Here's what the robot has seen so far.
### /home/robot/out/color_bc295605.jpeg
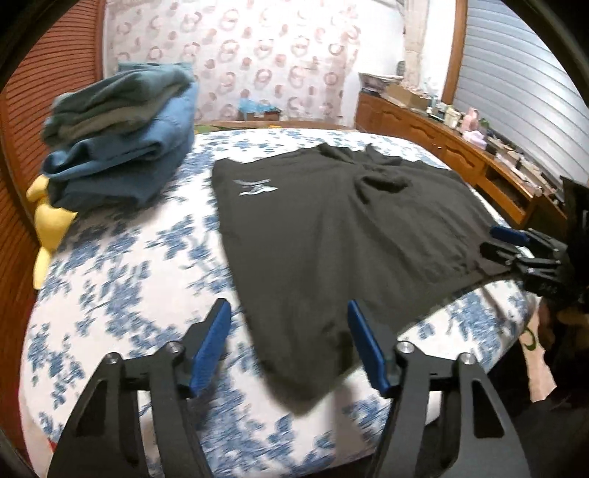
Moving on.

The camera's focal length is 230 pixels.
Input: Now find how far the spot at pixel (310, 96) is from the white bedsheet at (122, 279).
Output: About 214.1 cm, straight-line.
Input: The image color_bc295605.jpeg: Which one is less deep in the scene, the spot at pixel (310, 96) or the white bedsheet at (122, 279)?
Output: The nearer one is the white bedsheet at (122, 279).
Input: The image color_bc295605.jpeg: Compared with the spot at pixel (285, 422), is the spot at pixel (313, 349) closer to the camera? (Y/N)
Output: N
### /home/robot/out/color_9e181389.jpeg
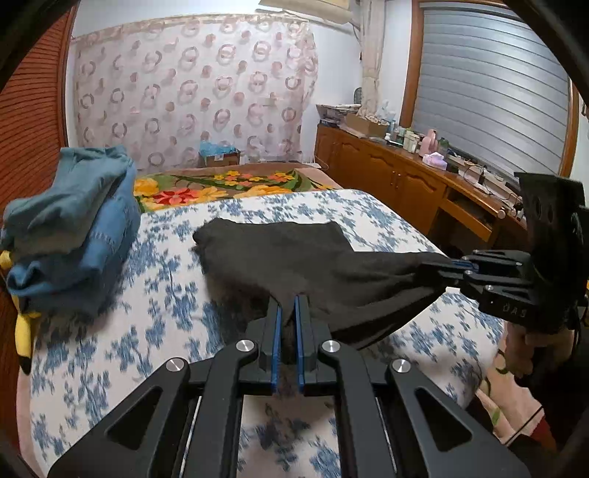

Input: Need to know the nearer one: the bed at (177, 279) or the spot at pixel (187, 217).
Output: Going with the bed at (177, 279).
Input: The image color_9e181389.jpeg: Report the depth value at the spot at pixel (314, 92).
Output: About 182.9 cm.
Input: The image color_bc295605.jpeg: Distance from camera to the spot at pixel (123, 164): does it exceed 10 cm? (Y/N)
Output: Y
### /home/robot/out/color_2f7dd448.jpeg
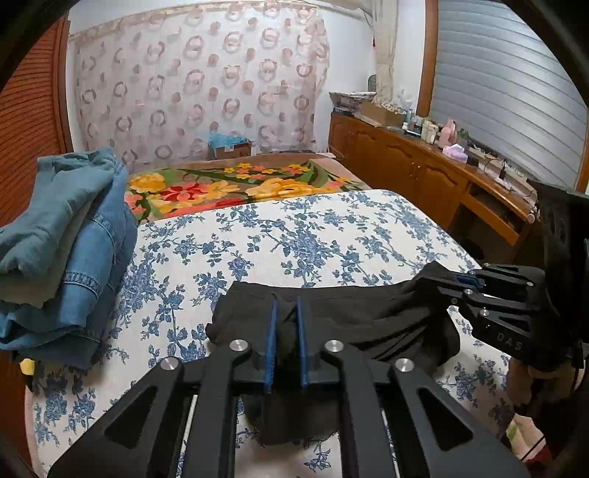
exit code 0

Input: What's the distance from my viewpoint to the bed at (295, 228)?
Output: That's 32.7 cm.
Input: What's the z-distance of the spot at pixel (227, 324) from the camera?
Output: Depth: 18.8 cm.
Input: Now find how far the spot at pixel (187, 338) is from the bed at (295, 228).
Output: About 20.8 cm, straight-line.
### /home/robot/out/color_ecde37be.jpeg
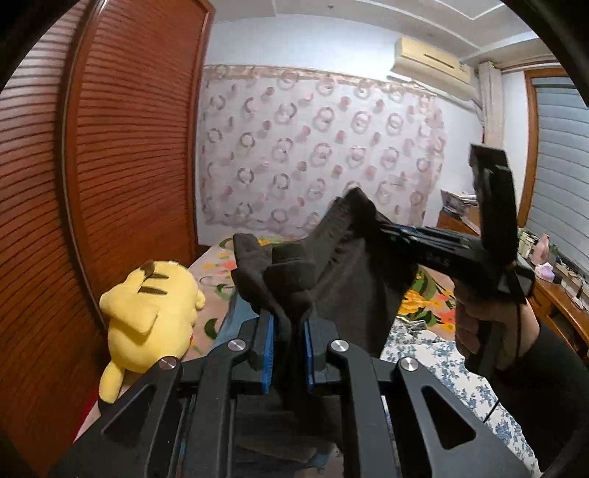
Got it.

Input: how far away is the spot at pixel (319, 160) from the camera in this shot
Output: Roughly 179.7 cm.
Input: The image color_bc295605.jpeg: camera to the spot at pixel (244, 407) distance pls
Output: Around 9.9 cm.
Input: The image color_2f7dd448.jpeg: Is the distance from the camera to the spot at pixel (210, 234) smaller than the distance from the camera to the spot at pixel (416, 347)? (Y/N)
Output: N
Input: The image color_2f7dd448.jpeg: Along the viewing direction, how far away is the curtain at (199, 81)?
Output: Maybe 134.1 cm.
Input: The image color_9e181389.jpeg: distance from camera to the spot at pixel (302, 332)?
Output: Roughly 8.6 cm from the viewpoint.
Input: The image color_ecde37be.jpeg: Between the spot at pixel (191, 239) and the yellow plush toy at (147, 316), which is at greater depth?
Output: The spot at pixel (191, 239) is the more distant one.
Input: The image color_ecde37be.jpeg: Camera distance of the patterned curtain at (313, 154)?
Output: 178.2 cm or so.
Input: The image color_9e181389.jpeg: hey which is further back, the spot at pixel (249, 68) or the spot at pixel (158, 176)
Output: The farther one is the spot at pixel (249, 68).
